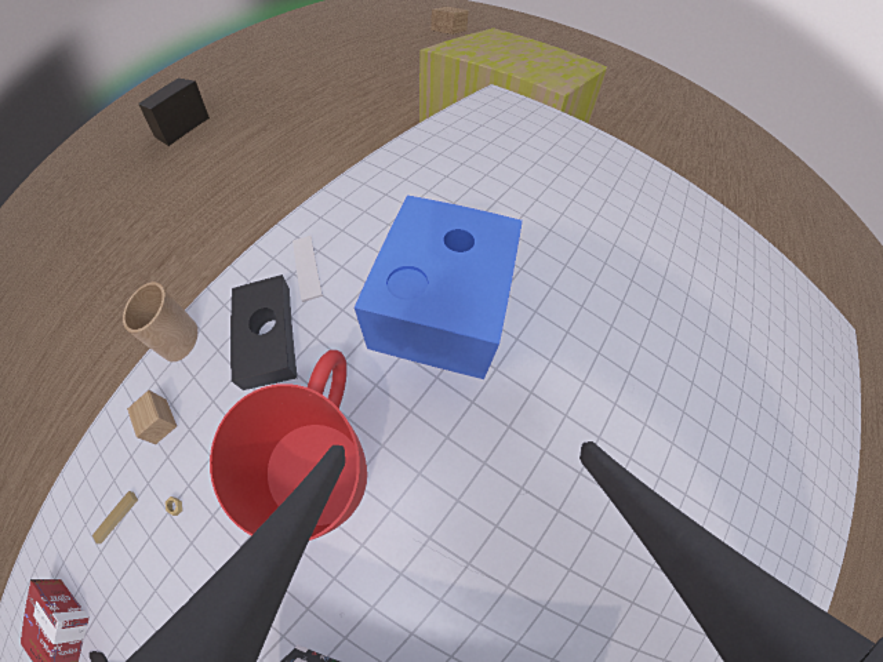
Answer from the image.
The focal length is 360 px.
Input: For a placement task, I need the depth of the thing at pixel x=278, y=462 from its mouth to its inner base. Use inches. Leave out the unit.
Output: 2.5
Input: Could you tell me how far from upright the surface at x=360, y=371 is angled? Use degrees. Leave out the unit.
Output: 90
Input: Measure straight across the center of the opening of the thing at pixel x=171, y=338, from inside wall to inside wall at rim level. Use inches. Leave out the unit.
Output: 1.6
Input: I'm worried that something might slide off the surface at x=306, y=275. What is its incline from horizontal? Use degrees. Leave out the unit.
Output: 0
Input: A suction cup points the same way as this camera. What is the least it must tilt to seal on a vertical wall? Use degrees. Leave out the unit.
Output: 62
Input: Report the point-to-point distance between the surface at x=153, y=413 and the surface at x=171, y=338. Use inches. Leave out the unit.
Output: 2.4
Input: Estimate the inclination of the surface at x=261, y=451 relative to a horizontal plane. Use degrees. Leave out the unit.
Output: 81
